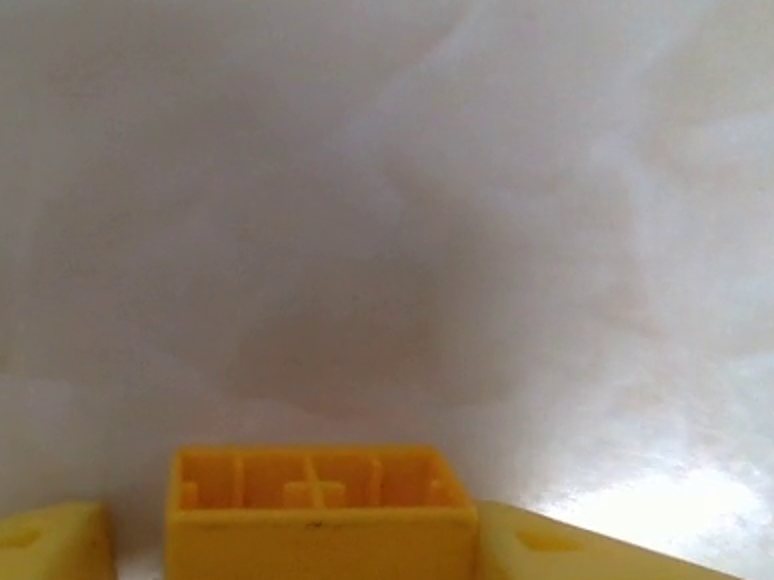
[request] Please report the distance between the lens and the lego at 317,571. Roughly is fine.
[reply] I'd estimate 8 cm.
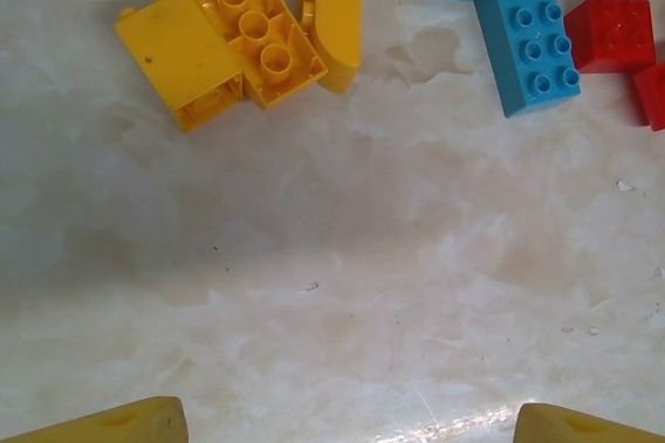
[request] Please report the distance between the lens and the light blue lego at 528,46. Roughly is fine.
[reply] I'd estimate 21 cm.
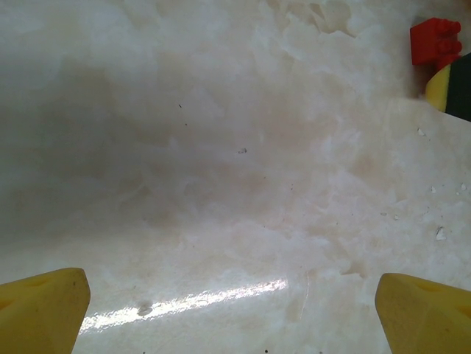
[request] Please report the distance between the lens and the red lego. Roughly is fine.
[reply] I'd estimate 24 cm.
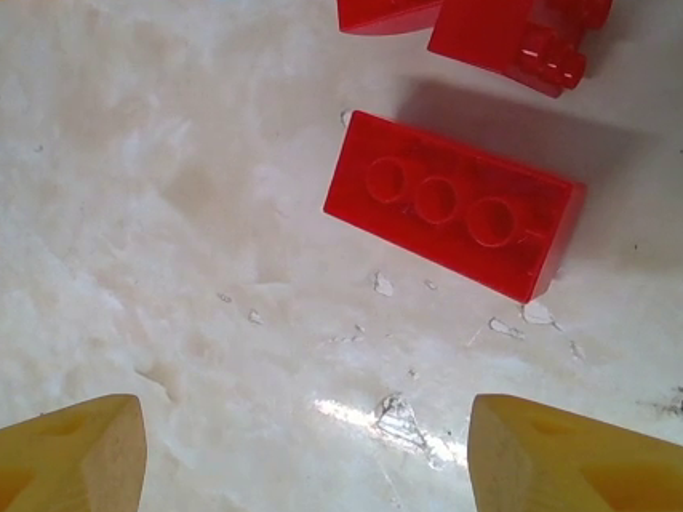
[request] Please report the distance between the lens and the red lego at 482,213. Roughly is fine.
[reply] I'd estimate 16 cm.
